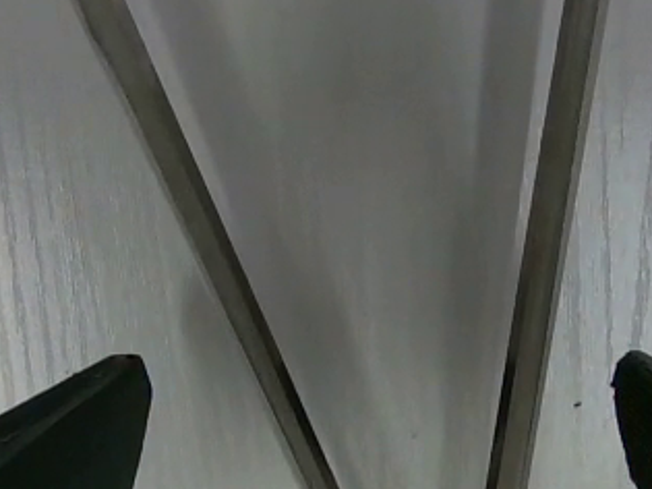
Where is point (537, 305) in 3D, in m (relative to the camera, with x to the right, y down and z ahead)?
(0.044, 0.013, 0.166)

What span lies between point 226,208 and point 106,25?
0.134 ft

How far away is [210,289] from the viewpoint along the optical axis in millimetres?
166

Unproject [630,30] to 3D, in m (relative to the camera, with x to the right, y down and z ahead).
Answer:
(0.059, -0.041, 0.153)

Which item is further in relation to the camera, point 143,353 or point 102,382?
point 143,353

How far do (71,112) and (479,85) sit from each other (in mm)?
79

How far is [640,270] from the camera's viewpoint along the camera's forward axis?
164 millimetres

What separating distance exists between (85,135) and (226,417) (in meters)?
0.065

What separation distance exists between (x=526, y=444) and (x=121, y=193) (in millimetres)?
100

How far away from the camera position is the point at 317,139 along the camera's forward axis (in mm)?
159

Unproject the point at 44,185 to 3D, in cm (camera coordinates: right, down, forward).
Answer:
(-5.5, -1.1, 16.2)

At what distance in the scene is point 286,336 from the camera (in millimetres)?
169

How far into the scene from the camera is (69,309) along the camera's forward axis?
0.551 feet

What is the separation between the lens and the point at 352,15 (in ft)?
0.505

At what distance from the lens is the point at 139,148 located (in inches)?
6.31

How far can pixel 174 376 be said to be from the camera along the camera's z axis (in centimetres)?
17.1

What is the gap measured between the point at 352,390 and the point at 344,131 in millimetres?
54

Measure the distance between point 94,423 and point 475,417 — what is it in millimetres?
83

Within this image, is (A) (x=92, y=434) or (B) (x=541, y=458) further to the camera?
(B) (x=541, y=458)

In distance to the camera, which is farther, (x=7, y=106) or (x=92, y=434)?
(x=7, y=106)

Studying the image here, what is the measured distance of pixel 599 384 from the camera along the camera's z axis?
170 millimetres
